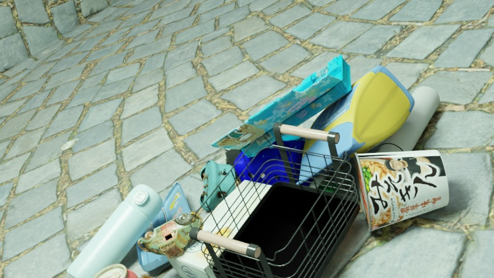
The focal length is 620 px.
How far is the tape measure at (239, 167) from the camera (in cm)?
121.3
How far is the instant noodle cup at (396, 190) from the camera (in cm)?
94.0
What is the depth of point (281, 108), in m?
1.008
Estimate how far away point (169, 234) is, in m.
0.973
